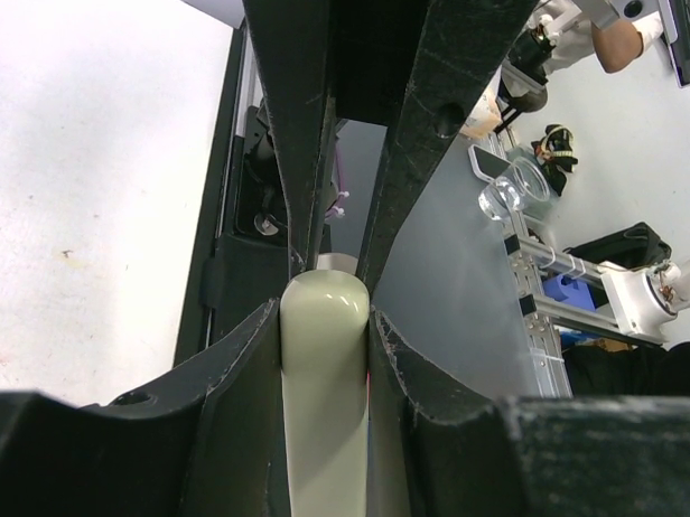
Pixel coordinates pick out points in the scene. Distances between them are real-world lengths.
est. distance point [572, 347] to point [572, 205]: 1.78 meters
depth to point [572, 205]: 2.47 meters
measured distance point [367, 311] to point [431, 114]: 0.06 meters
